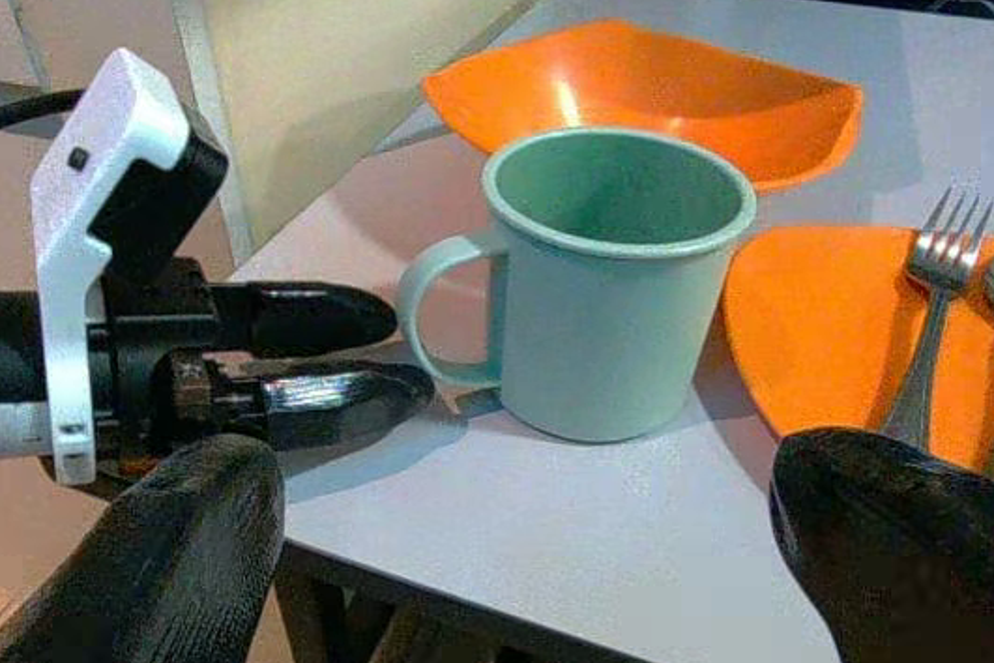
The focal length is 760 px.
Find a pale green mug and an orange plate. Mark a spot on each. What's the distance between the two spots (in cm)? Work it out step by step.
Pale green mug: at (618, 223), depth ≈ 27.7 cm
Orange plate: at (781, 124), depth ≈ 36.7 cm
Difference in the image plane ≈ 11.9 cm
Depth difference = 36.7 - 27.7 = 9.0 cm
Distance = √(difference in the image plane² + depth difference²) = √(11.9² + 9.0²) = 14.9 cm
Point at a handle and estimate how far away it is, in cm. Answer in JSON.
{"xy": [461, 248], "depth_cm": 22.8}
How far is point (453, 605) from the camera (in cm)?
21.8
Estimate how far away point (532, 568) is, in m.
0.22
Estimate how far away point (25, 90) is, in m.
0.39
